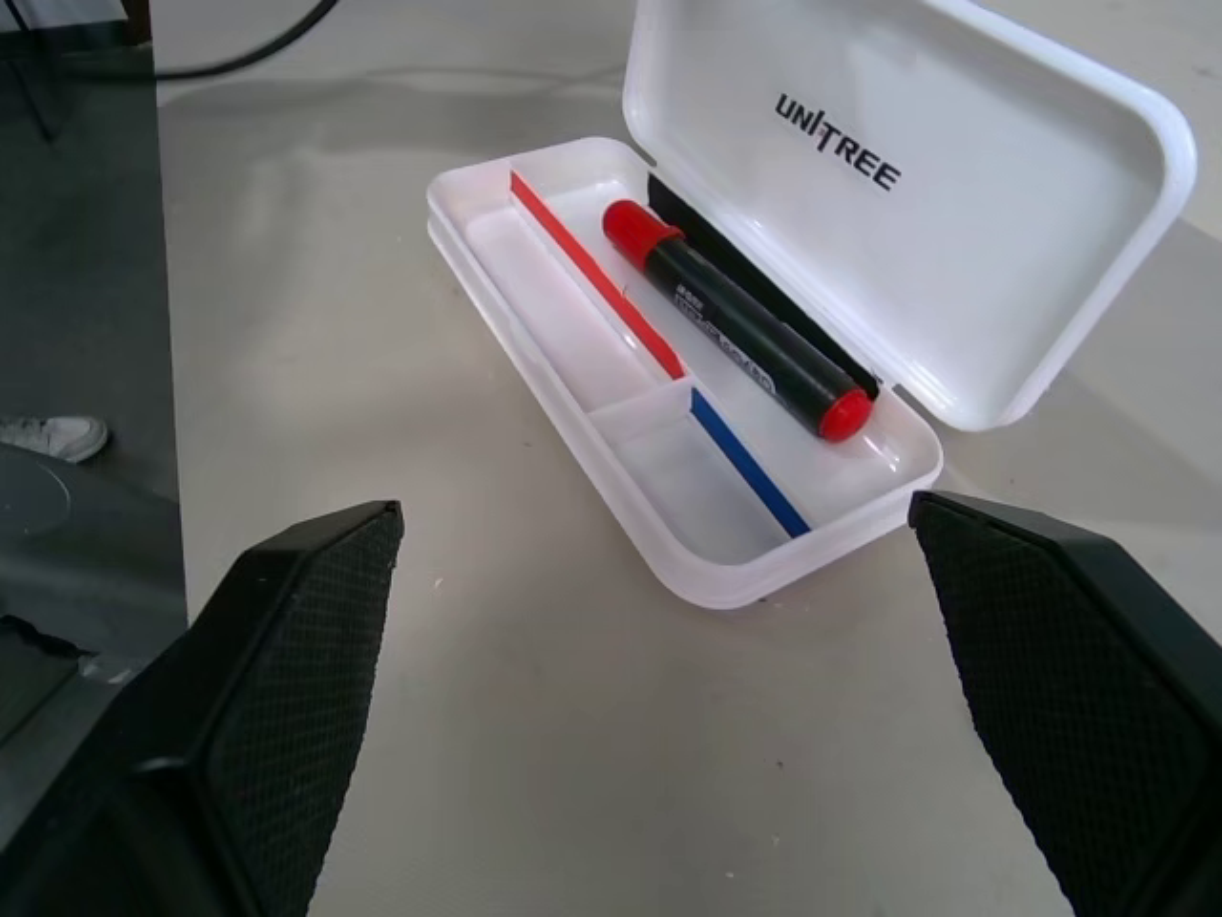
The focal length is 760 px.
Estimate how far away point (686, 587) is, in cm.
20.4
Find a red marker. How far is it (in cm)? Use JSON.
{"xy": [778, 358], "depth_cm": 24.3}
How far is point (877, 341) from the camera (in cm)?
23.3
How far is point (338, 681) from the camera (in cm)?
7.8
